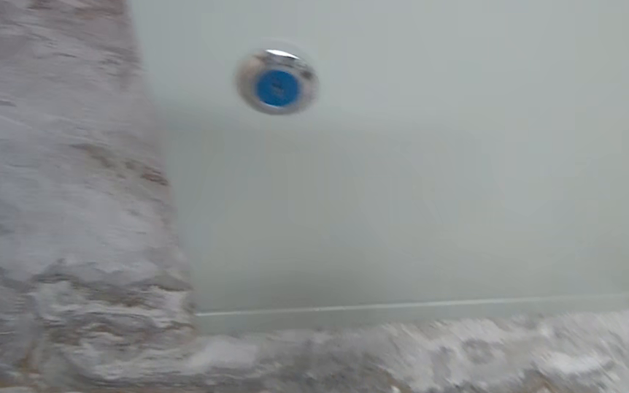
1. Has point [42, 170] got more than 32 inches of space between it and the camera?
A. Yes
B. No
B.
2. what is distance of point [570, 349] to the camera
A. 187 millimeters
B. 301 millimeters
B.
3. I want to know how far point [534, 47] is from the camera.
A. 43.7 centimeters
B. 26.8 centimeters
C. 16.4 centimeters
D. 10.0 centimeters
C.
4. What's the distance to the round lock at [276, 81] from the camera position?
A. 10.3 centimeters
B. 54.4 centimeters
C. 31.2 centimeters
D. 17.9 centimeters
D.
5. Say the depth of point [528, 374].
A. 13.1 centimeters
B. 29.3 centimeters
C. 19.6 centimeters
B.
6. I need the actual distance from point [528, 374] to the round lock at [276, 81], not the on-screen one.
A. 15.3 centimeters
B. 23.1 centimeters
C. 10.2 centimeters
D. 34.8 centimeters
B.
